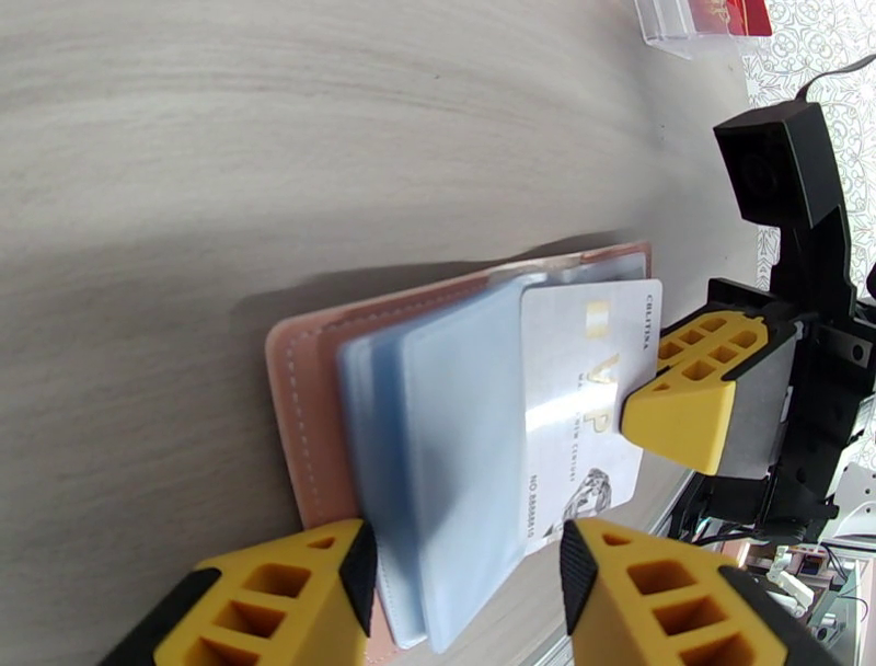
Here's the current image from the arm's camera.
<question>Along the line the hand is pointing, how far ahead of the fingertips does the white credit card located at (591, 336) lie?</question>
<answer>The white credit card located at (591, 336) is 5.5 cm ahead.</answer>
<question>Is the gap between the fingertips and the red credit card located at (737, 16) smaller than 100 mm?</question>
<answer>No</answer>
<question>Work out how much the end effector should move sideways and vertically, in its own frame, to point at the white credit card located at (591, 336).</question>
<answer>To line the gripper up with the white credit card located at (591, 336) in its own frame, it should move 3.9 cm to the right and 2.2 cm up.</answer>
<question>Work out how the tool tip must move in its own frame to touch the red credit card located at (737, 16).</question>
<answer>The TCP reaches the red credit card located at (737, 16) after a tool-frame translation of 16.7 cm to the right, 16.3 cm up and 18.1 cm forward.</answer>
